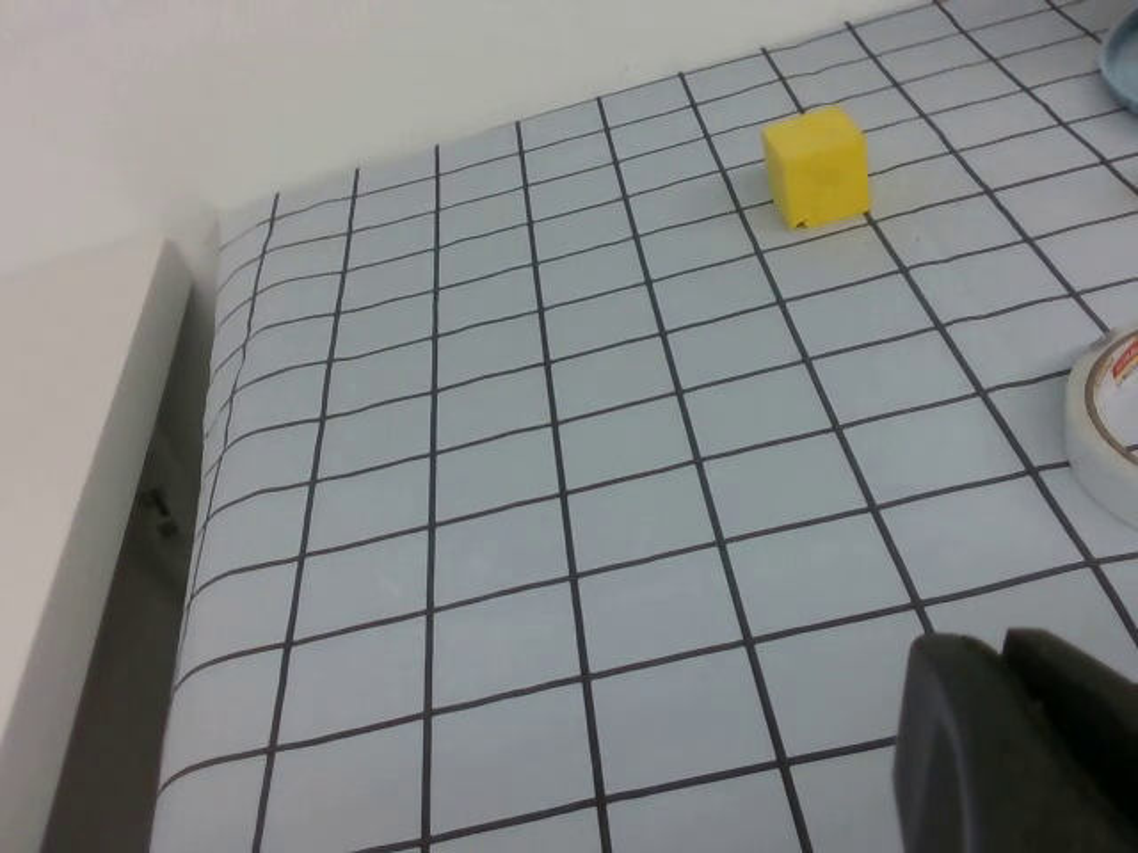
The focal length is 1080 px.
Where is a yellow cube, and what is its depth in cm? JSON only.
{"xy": [817, 169], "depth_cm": 44.8}
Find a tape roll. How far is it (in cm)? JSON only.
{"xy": [1112, 418], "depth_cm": 33.9}
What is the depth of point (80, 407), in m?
0.510
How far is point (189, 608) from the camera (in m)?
0.380
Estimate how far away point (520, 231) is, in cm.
52.5
